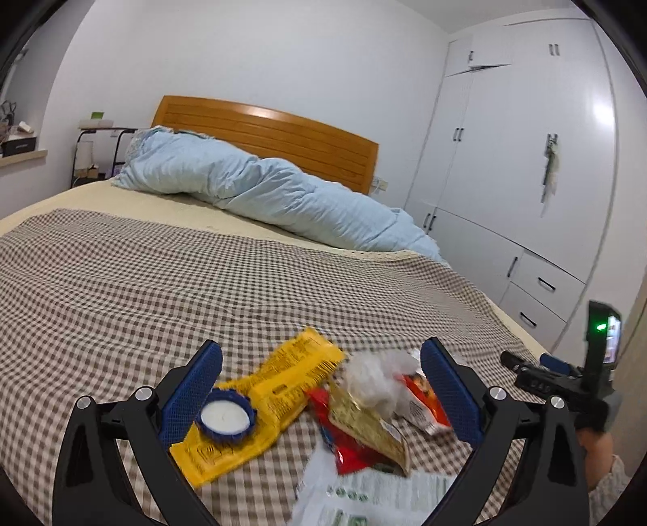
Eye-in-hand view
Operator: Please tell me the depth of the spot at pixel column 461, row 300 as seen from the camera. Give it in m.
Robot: 0.693
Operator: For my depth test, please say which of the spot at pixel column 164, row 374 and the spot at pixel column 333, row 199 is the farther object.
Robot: spot at pixel column 333, row 199
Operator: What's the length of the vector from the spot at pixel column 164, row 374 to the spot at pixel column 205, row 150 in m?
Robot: 0.935
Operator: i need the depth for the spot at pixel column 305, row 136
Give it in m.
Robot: 1.649
